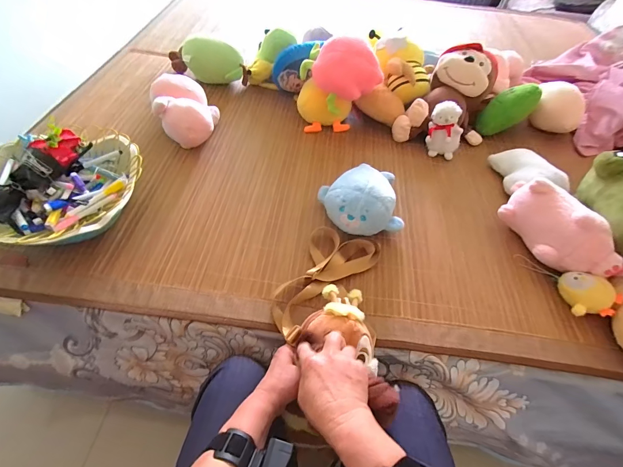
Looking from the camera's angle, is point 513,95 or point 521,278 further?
point 513,95

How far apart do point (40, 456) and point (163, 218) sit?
3.510 ft

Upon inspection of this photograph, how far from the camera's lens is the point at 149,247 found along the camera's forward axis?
616mm

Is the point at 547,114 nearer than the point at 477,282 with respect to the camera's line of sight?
No

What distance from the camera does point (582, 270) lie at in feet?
1.977

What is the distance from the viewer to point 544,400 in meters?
0.568

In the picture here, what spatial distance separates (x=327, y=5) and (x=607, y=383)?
161.8cm

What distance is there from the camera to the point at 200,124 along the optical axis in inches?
29.62

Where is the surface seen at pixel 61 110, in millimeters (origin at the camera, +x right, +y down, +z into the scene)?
(-663, -327, 850)

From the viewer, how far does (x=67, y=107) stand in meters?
0.858

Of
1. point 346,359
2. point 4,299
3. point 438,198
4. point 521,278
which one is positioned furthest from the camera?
point 438,198

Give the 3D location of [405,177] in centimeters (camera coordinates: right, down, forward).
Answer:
(23.6, -14.1, 80.2)

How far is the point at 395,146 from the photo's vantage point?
0.881 metres

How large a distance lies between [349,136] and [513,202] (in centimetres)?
43.7

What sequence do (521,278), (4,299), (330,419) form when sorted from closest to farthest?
(330,419)
(4,299)
(521,278)

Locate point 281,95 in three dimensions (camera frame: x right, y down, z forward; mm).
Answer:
(-91, -425, 986)

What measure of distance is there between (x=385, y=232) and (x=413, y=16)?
1.325 metres

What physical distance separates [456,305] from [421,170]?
0.377 metres

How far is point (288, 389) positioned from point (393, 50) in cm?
92.9

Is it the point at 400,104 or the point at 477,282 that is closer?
the point at 477,282

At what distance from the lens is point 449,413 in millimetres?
592

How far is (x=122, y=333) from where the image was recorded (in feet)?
1.859

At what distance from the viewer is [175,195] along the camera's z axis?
700 millimetres
